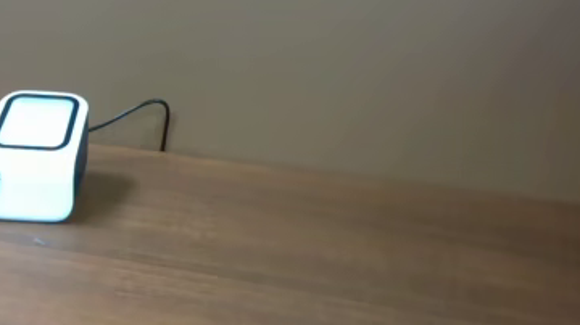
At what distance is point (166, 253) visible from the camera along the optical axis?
442 mm

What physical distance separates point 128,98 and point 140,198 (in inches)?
5.99

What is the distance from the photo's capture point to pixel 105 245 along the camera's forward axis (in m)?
0.437

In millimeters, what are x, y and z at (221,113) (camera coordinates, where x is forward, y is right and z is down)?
(620, -83, -58)

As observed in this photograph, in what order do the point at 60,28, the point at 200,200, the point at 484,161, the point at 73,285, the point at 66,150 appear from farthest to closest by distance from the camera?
the point at 484,161, the point at 60,28, the point at 200,200, the point at 66,150, the point at 73,285

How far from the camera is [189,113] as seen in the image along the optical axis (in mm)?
620

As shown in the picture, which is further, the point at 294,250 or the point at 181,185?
the point at 181,185

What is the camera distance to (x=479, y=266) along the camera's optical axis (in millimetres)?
506

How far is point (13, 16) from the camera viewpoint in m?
0.570

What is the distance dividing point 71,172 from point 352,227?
27.6cm

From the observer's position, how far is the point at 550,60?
598mm

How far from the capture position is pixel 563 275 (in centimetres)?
51.2

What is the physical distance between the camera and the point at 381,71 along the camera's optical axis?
60.1 cm

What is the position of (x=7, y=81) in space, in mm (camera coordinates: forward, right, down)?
(602, -348, -101)

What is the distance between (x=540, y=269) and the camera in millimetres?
517

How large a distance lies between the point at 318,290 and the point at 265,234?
0.290 ft

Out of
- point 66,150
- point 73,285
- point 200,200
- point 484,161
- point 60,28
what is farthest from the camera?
point 484,161

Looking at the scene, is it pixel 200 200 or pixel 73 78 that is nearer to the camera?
pixel 200 200

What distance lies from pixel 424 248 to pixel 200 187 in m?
0.234

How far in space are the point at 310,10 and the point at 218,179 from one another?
0.209 metres

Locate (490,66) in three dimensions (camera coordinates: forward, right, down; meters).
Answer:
(0.601, 0.212, -0.103)

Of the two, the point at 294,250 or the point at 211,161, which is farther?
the point at 211,161

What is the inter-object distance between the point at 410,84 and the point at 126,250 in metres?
0.360
